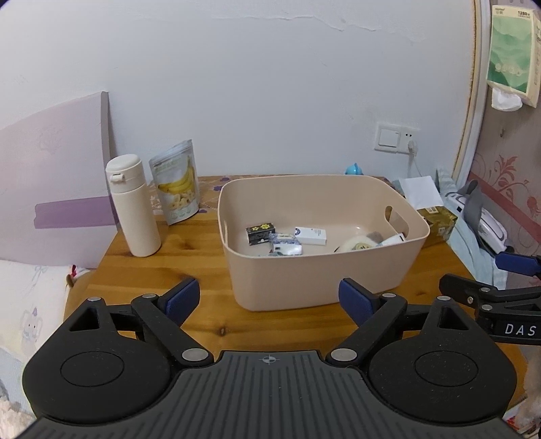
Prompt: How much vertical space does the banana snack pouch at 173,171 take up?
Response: 140 mm

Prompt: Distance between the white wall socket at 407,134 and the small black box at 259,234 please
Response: 605 mm

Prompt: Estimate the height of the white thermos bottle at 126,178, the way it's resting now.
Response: 179 mm

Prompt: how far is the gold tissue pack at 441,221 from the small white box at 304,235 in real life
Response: 293 mm

